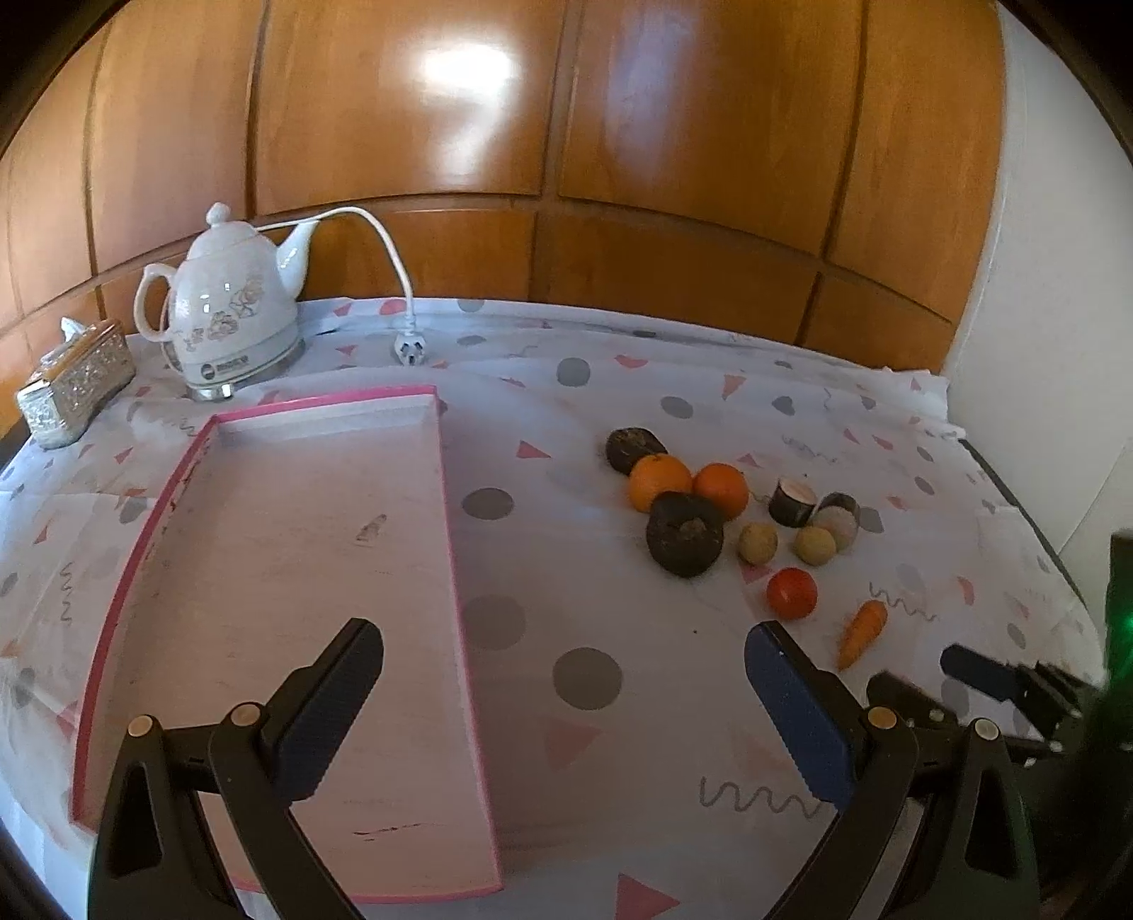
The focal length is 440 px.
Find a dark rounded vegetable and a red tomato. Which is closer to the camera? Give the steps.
Dark rounded vegetable: pixel (686, 525), depth ≈ 23.2 cm
Red tomato: pixel (792, 592), depth ≈ 21.0 cm
Compare the depths: 21.0 < 23.2
Answer: red tomato
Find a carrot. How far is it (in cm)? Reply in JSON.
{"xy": [867, 624], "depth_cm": 19.7}
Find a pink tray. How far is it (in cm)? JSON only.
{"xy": [297, 519], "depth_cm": 22.4}
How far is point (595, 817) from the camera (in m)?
0.13
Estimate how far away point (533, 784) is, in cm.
14.0
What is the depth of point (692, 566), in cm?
22.8
